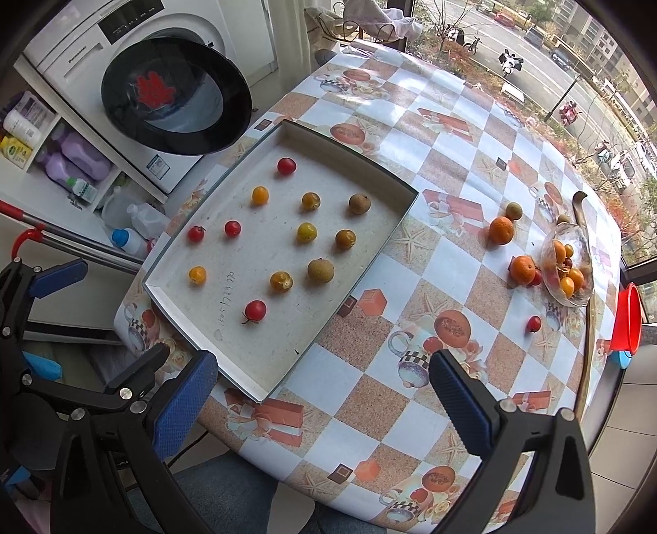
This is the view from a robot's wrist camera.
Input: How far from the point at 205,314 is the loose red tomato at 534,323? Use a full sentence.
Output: The distance from the loose red tomato at 534,323 to the point at 205,314 is 42.6 cm.
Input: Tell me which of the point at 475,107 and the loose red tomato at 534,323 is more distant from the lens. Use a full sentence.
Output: Of the point at 475,107 and the loose red tomato at 534,323, the one farther from the camera is the point at 475,107.
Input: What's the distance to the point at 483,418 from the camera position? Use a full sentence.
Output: The image puts the point at 483,418 at a depth of 6.5 cm.
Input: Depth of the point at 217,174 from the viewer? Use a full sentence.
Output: Along the camera's viewing axis, the point at 217,174 is 32.2 cm out.
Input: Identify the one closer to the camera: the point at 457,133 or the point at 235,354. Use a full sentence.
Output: The nearer to the camera, of the point at 457,133 and the point at 235,354, is the point at 235,354.
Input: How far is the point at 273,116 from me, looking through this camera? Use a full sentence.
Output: From the lens, the point at 273,116 is about 33.9 cm away.
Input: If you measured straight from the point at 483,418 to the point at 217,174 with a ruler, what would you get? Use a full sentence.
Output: The Euclidean distance from the point at 483,418 to the point at 217,174 measures 38.8 cm.
